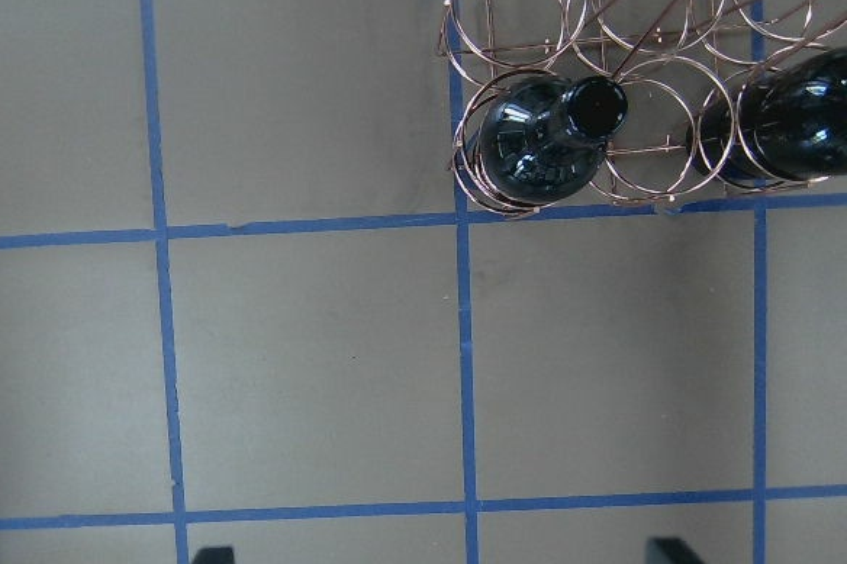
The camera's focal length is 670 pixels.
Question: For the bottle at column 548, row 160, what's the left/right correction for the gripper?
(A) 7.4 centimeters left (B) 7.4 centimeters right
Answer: B

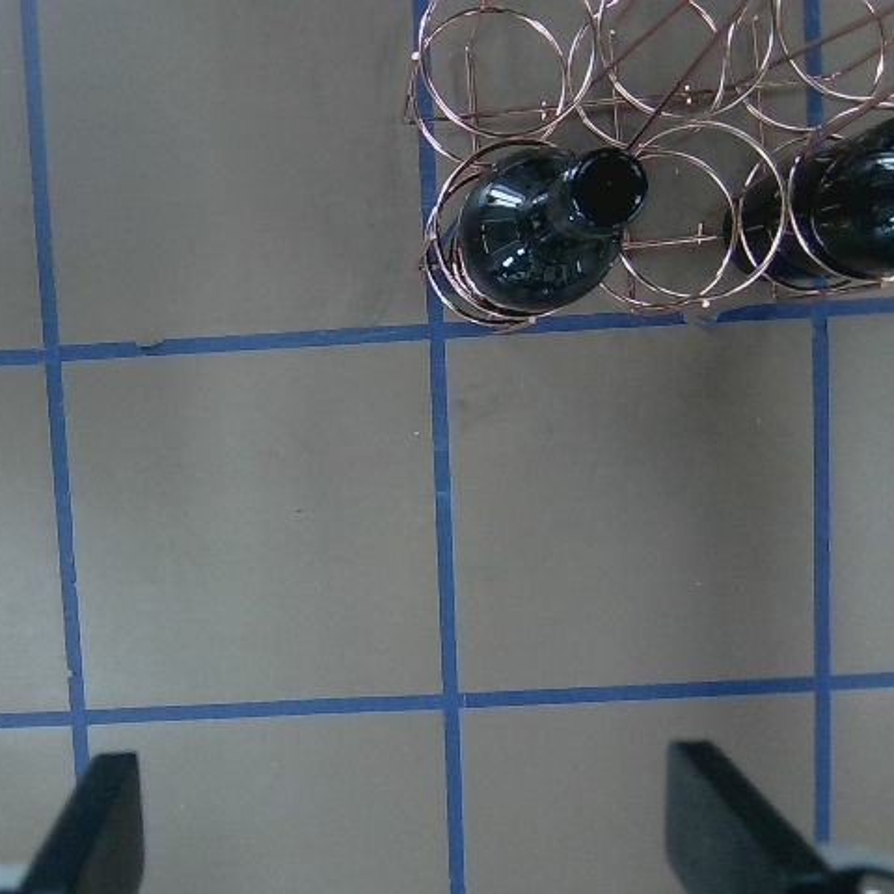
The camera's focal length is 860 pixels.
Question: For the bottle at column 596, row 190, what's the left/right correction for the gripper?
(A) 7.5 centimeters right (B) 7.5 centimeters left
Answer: A

